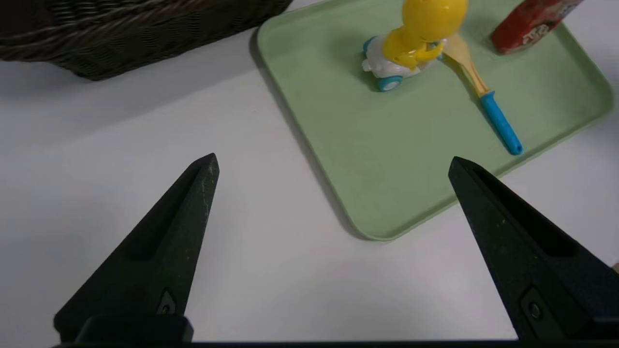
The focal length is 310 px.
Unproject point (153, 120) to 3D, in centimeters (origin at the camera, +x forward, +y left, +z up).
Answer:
(30.8, 15.4, 5.5)

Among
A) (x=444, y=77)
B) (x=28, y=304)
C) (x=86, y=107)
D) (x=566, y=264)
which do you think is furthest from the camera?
(x=444, y=77)

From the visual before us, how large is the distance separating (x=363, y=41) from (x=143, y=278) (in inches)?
14.07

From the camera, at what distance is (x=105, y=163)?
291mm

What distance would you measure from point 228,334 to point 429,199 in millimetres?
230

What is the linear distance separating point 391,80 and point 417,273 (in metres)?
0.199

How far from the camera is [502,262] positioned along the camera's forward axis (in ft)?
0.296

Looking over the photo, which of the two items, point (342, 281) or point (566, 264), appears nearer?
point (566, 264)

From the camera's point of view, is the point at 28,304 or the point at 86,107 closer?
the point at 28,304

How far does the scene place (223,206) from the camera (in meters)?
0.295

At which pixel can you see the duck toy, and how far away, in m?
[420,43], 0.294 m

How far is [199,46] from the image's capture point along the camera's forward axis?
1.090 ft

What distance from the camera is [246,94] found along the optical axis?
0.328m

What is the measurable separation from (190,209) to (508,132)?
1.190 ft

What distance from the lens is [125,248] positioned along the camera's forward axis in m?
0.077

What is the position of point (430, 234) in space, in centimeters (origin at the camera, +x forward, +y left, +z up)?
(31.3, -12.2, -5.9)

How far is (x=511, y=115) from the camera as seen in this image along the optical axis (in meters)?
0.360

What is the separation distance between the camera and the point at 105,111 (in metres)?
0.304
